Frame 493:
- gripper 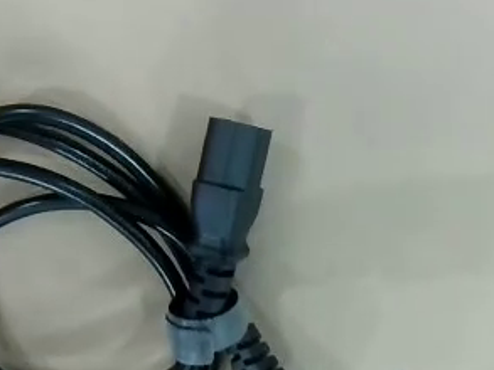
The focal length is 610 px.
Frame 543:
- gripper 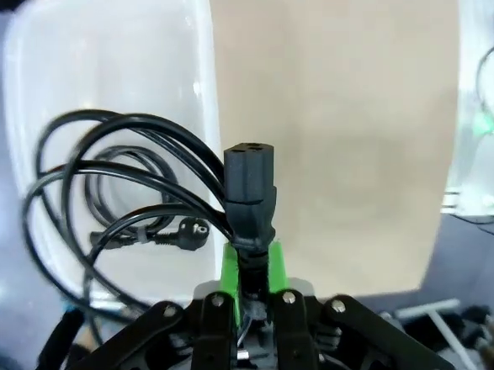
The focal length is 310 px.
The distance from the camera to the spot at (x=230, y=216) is 11.9 cm.
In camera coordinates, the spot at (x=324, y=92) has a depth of 34.6 cm.
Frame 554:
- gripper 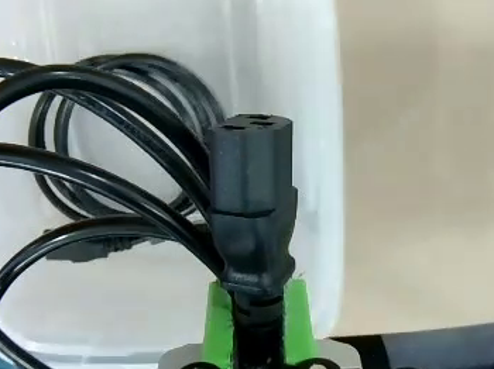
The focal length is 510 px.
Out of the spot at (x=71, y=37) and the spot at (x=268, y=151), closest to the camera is the spot at (x=268, y=151).
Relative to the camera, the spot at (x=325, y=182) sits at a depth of 24.2 cm.
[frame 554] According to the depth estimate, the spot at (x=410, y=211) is 36.6 cm from the camera.
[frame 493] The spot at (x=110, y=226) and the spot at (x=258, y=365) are 6.9 cm apart.
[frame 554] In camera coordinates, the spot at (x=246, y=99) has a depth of 32.9 cm.
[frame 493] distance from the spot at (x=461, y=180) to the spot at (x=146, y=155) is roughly 11.0 cm
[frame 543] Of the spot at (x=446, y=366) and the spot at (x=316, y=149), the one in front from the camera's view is the spot at (x=446, y=366).
